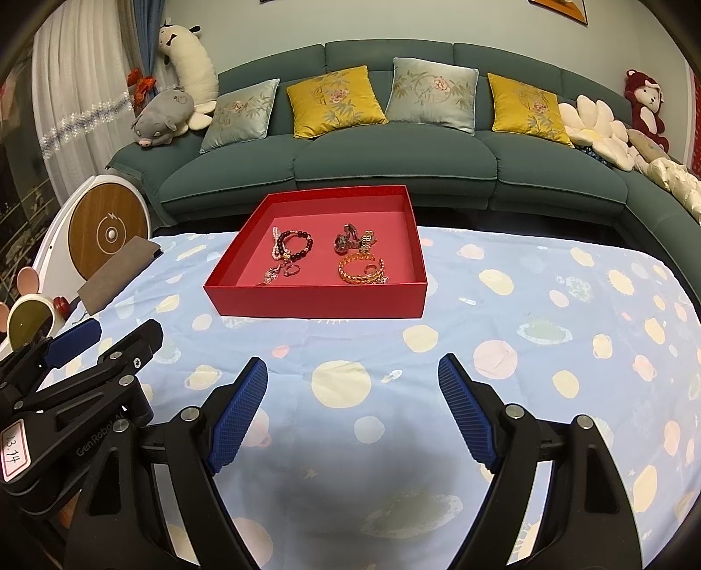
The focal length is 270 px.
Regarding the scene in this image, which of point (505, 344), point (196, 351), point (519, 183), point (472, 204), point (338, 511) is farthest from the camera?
point (472, 204)

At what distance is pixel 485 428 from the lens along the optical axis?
65 millimetres

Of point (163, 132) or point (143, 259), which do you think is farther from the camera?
point (163, 132)

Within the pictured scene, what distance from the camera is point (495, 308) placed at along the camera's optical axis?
272mm

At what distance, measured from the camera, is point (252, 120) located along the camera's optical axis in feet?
3.504

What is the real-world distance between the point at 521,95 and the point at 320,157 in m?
1.024

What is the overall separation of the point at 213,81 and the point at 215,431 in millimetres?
1967

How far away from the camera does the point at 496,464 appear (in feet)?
0.180

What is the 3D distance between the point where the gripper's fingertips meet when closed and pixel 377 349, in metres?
0.129

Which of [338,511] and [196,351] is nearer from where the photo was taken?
[338,511]

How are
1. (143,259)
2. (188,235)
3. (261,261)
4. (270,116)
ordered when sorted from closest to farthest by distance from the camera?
1. (261,261)
2. (143,259)
3. (188,235)
4. (270,116)

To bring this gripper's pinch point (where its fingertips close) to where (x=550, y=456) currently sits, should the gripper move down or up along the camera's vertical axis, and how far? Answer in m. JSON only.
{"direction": "down", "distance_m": 0.017}

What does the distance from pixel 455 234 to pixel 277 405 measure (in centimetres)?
33.2

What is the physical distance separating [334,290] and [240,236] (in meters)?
0.185

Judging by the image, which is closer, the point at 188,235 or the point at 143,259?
the point at 143,259

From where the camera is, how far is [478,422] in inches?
2.75

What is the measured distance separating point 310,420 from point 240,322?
147 millimetres

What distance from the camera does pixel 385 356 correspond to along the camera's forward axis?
24.6 cm

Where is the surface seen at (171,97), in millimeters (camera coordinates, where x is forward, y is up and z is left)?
(902, 962, 923)

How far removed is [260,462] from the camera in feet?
0.583

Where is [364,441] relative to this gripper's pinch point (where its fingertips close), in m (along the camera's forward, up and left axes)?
(0.059, -0.088, -0.010)

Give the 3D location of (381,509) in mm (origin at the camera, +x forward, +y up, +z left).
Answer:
(145, -163, -22)

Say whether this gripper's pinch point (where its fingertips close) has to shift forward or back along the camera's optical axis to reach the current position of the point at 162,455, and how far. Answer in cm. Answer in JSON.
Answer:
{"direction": "back", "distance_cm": 7.7}

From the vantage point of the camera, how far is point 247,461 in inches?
7.00

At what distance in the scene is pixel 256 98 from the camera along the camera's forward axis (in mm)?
1065

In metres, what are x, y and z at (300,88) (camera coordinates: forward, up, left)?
(1.056, 0.961, 0.248)

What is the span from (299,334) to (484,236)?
30.4cm
